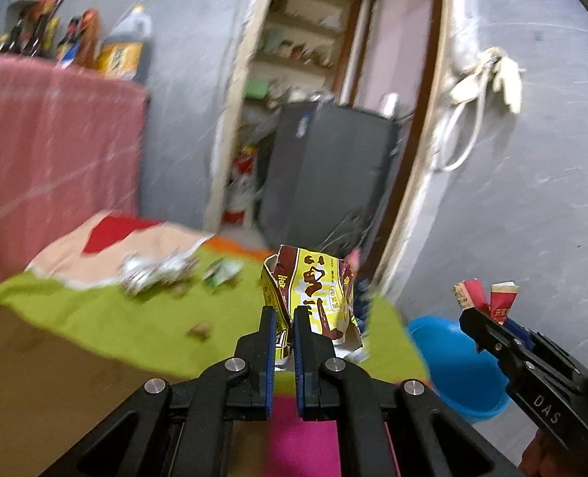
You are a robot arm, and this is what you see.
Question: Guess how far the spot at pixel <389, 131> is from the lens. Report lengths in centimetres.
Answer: 115.7 cm

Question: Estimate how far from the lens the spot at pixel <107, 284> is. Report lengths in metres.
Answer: 0.209 m

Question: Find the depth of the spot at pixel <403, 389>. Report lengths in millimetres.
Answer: 61 mm

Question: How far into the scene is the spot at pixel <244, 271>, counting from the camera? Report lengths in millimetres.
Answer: 347 mm

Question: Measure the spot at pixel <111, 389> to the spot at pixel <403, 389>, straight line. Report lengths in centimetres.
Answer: 18.2 cm

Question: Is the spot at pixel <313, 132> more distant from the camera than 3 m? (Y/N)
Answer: N

